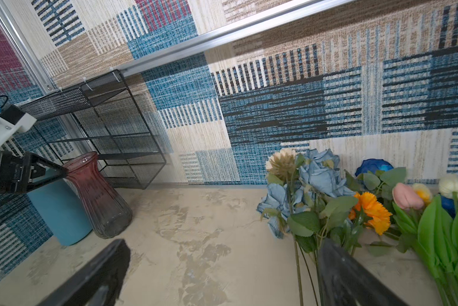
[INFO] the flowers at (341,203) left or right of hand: right
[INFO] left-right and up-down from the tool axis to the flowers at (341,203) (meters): right by 0.182; down by 0.132
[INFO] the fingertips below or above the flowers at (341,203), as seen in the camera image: below
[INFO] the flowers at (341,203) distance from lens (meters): 0.308
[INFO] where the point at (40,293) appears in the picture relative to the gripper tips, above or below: below
